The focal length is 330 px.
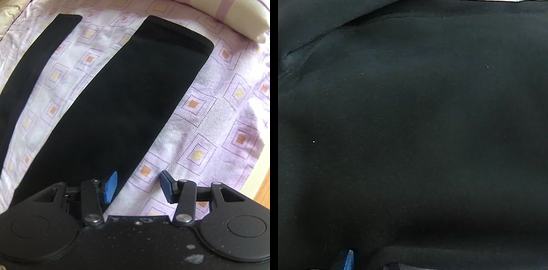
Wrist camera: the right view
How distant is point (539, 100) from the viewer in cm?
15.5

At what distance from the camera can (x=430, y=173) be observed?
0.147 m

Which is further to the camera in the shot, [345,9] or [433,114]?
[345,9]

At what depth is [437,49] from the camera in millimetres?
171

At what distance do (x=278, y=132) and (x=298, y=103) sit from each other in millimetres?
18

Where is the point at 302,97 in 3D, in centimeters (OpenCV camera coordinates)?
(-5.8, -2.1, 16.5)

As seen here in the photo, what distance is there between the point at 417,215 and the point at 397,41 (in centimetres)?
9.5

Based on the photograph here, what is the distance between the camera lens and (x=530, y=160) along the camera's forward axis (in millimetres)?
145

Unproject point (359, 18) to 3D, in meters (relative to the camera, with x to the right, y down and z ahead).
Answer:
(-0.031, -0.072, 0.191)

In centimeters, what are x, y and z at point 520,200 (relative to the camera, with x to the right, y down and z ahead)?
(4.8, 2.7, 13.8)

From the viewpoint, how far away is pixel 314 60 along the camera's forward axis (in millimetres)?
181

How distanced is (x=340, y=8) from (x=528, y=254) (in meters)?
0.169

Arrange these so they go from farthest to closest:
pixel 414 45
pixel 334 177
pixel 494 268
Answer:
1. pixel 414 45
2. pixel 334 177
3. pixel 494 268

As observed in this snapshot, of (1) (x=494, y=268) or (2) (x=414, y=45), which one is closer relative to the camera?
(1) (x=494, y=268)

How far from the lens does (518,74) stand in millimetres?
161

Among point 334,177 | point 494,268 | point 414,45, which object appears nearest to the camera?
point 494,268

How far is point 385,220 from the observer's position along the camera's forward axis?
14.1cm

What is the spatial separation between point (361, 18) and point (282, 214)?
0.403ft

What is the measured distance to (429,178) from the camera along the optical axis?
146 millimetres

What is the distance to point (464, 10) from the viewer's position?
0.188 meters

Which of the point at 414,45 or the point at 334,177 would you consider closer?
the point at 334,177

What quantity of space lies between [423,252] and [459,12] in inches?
5.33
